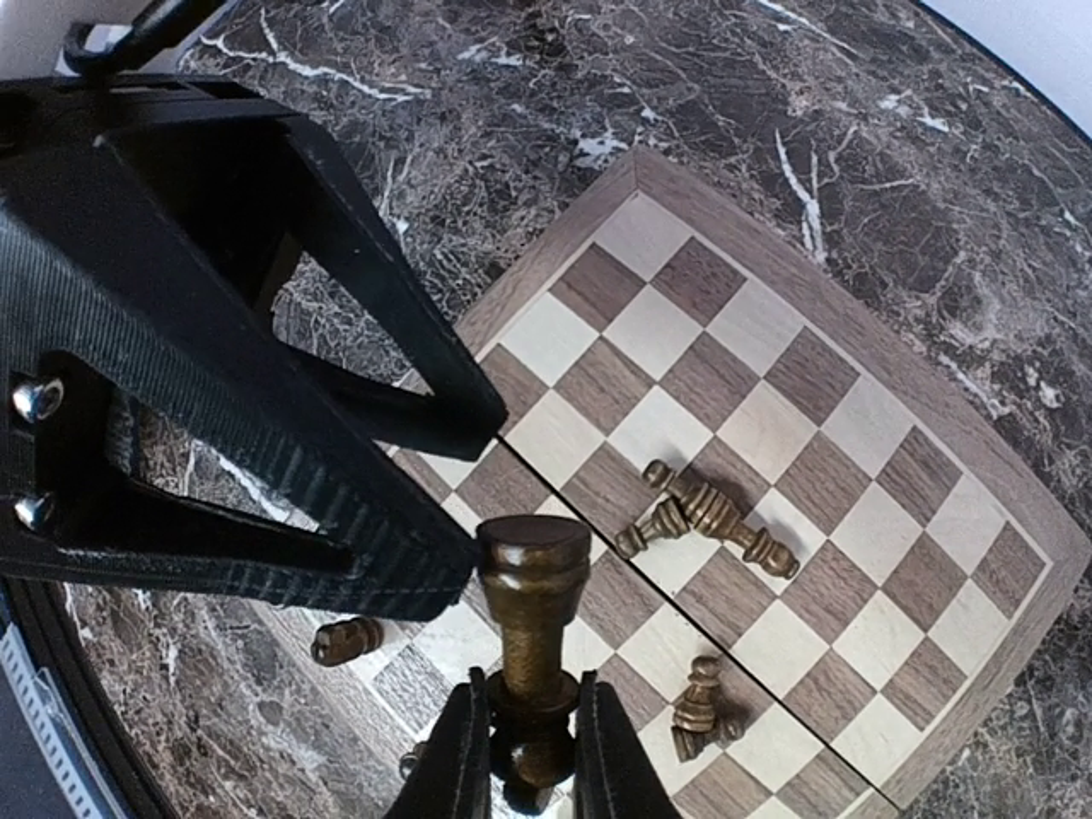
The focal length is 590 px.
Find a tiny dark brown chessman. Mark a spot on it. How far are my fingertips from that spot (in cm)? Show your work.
Where the fingertips would meet: at (532, 707), depth ~ 9.4 cm
Tiny dark brown chessman: at (666, 524), depth ~ 20.4 cm
Ahead = object depth - fingertip depth = 20.4 - 9.4 = 11.0 cm
Right of the fingertips ~ 4.9 cm
Down from the fingertips ~ -1.1 cm
Straight-line distance = sqrt(ahead**2 + right**2 + down**2) = sqrt(11.0**2 + 4.9**2 + (-1.1)**2) = 12.1 cm
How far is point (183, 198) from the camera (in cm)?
8.4
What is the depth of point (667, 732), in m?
0.201
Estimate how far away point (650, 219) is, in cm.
24.2
